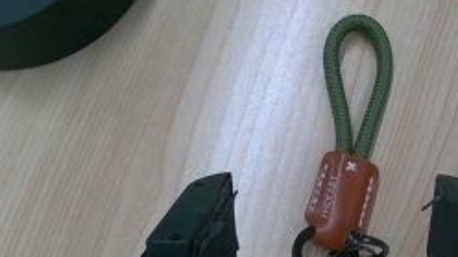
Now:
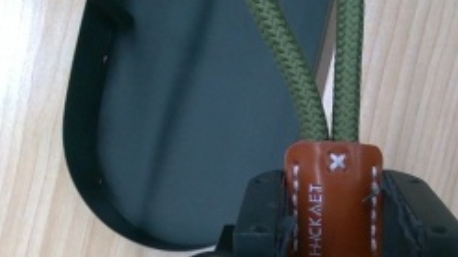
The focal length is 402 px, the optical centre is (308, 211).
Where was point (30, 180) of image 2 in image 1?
out of view
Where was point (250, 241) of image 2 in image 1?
on the gripper
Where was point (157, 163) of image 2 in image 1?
out of view
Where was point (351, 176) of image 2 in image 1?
moved
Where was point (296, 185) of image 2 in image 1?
moved
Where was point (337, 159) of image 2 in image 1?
moved
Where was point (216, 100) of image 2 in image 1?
out of view
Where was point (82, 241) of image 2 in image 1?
out of view
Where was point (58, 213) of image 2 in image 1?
out of view
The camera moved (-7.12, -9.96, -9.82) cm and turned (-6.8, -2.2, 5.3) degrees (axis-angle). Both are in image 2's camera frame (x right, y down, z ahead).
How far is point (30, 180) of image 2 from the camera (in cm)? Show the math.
In image 1: out of view, so can't triangulate
Depth by eye ~ 29.3 cm
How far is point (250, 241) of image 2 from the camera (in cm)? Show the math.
In image 1: it moves with the camera, so can't triangulate
Depth by eye ~ 8.1 cm
